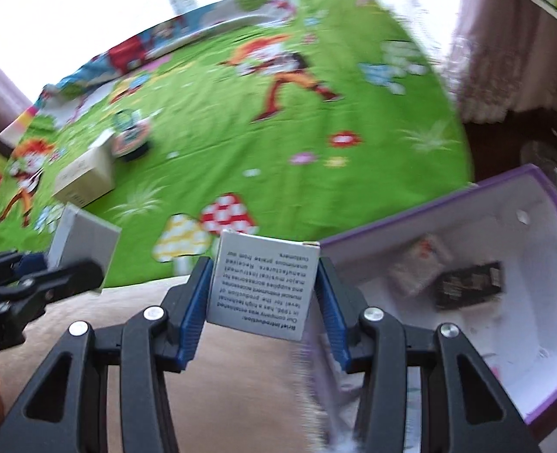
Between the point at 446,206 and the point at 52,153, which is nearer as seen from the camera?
the point at 446,206

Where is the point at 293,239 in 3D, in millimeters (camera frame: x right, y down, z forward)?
(14, 11, 239)

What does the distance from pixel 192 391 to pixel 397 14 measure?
998mm

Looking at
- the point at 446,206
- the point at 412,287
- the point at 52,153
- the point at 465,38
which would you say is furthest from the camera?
the point at 465,38

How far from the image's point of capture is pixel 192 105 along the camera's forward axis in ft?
1.198

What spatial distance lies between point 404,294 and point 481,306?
10.9 cm

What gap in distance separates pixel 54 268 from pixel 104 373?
0.269 ft

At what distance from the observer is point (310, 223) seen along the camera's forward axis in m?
0.241

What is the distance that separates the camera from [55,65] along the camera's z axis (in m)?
0.512

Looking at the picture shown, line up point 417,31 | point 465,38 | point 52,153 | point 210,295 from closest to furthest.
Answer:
1. point 210,295
2. point 52,153
3. point 465,38
4. point 417,31

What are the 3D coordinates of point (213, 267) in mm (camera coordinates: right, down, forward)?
(-28, 18, 113)

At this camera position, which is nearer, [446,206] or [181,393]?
[181,393]

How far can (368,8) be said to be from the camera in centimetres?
25.9

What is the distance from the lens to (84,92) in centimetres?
54.2

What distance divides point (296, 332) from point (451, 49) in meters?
1.057

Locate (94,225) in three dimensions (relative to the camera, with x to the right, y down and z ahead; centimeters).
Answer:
(-10.4, 0.3, 12.6)

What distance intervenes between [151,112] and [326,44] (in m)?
0.309

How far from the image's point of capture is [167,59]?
486 millimetres

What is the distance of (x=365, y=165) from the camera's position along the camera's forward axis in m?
0.253

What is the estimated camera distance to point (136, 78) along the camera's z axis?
480 mm

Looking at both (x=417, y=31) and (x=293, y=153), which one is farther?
(x=417, y=31)

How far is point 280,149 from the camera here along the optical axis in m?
0.288

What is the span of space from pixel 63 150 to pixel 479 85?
50.17 inches
